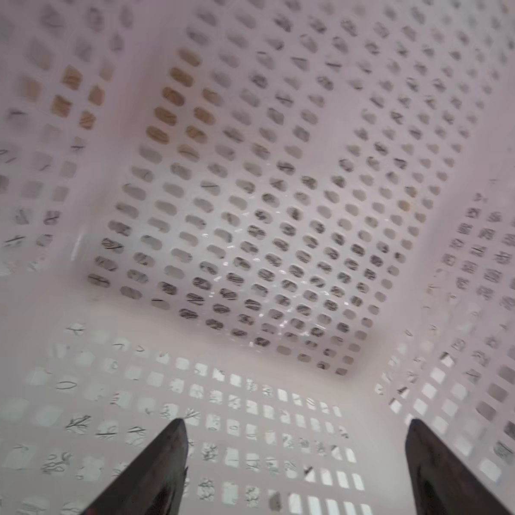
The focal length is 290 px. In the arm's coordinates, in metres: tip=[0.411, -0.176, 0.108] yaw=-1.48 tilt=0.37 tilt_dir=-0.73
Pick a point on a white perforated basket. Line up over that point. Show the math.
White perforated basket: at (297, 224)
Where the gripper would land: (253, 323)
Error right in the picture ≈ 0.028 m
Error up in the picture ≈ 0.058 m
Picture right, in the arm's axes = (cos(yaw), sin(yaw)) = (cos(-1.48), sin(-1.48)) = (0.091, -0.996)
Picture up, in the arm's axes = (-sin(yaw), cos(yaw)) = (0.996, 0.091)
Move = error right × picture right + error up × picture up = 0.028 × (0.091, -0.996) + 0.058 × (0.996, 0.091) = (0.060, -0.023) m
Target = tip + move = (0.411, -0.176) + (0.060, -0.023) = (0.471, -0.199) m
Distance to move = √(0.060² + (-0.023)²) = 0.064 m
Lined up to begin with (within 0.02 m)? 0.064 ≥ 0.02, so no
